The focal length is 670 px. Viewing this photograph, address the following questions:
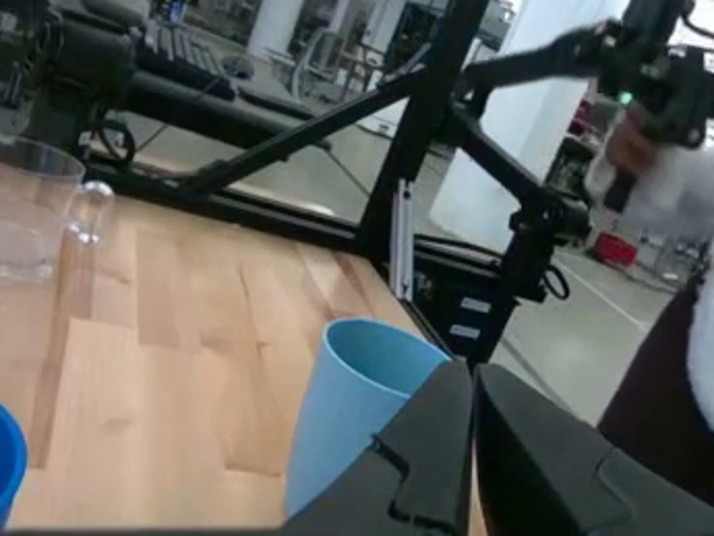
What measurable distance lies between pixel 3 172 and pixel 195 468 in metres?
0.241

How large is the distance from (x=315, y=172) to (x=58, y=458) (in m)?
0.572

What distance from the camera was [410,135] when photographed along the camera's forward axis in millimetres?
780

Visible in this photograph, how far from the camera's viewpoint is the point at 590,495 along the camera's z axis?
2.43 inches

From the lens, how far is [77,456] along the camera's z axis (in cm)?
34.9

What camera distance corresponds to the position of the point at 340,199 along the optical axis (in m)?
0.858

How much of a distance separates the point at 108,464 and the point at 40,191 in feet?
0.687

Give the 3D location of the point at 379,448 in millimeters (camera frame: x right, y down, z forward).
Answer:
(3, 20, 75)

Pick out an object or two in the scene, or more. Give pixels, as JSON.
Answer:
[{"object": "white sleeve", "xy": [700, 189]}]

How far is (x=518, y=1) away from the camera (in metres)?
3.227

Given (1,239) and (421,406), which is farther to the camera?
(1,239)

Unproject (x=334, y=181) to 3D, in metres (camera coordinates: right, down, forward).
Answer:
(-0.027, -0.110, 0.860)

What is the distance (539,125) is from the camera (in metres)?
3.286

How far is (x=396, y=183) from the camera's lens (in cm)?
79.7

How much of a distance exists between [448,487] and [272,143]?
68.5 centimetres

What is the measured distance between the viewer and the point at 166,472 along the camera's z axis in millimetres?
359
